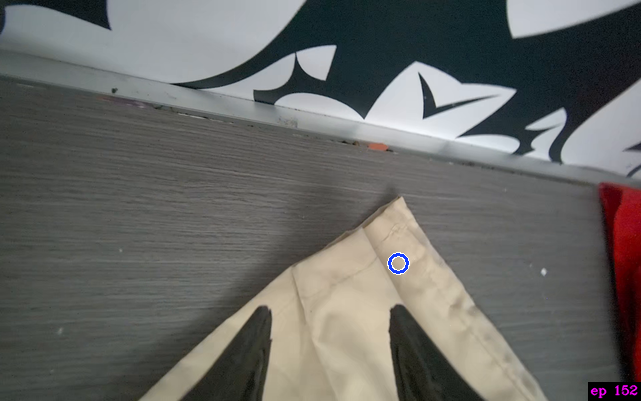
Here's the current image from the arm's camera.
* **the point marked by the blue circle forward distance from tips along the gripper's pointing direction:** 0.100 metres
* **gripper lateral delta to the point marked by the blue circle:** Right 0.070 metres
